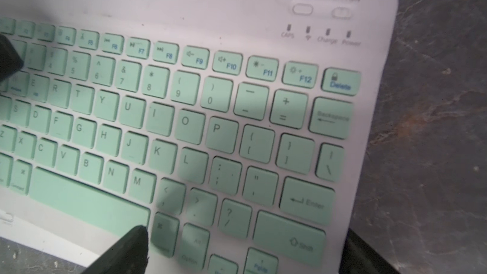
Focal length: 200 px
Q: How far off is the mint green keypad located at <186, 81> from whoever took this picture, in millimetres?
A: The camera is 103 mm from the mint green keypad located at <186, 81>.
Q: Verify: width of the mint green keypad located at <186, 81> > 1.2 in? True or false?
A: False.
